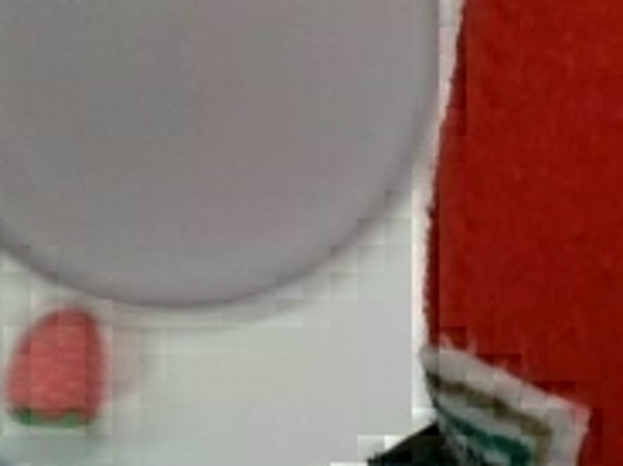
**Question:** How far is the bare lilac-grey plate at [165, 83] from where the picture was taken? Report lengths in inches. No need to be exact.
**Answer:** approximately 19 inches

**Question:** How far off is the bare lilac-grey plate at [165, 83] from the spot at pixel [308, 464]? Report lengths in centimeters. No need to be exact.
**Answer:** approximately 19 centimeters

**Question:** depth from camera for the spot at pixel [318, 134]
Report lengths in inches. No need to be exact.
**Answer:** approximately 19 inches

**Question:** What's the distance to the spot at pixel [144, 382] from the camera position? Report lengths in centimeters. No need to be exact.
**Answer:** approximately 49 centimeters

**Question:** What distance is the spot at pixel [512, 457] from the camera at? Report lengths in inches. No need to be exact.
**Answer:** approximately 5 inches

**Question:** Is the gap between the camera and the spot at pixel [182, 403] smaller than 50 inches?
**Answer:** yep

